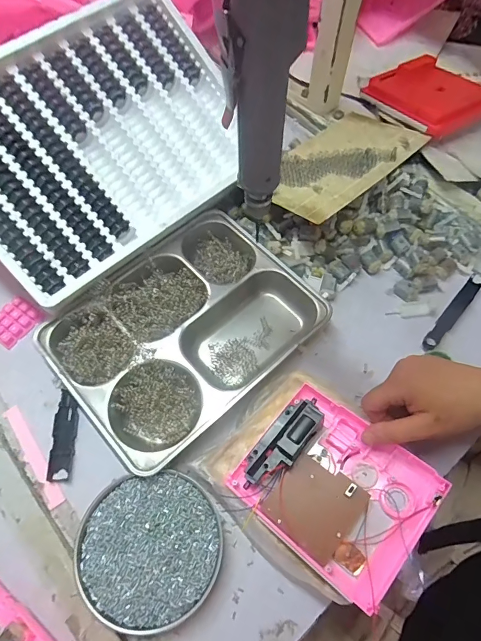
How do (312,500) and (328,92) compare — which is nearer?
(312,500)

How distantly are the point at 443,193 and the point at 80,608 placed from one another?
65.4 cm

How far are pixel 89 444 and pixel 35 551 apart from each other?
109 mm

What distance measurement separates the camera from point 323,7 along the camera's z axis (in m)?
0.532

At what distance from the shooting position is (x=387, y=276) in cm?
50.9

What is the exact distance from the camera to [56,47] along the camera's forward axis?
46.8 cm

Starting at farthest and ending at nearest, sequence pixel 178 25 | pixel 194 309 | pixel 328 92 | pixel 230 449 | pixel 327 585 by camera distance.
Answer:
pixel 328 92
pixel 178 25
pixel 194 309
pixel 230 449
pixel 327 585

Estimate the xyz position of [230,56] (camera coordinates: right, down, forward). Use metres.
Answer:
(-0.006, -0.150, 0.233)

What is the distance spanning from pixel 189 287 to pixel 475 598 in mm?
444

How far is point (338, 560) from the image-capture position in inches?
12.78

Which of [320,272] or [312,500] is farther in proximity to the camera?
[320,272]

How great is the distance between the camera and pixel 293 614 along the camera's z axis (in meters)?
0.339

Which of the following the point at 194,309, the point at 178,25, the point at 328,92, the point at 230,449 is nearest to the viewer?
the point at 230,449

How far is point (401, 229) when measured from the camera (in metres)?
0.503

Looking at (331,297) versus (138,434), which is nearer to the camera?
(138,434)

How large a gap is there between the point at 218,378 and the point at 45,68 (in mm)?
403

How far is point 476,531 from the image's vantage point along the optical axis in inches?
15.78

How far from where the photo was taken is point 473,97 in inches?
23.18

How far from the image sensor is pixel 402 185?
1.766 feet

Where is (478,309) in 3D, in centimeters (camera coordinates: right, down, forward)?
(30.0, -1.3, 48.4)

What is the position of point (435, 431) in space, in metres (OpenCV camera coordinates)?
(0.170, 0.097, 0.327)

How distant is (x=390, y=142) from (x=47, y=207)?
458 mm

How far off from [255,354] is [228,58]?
298 mm
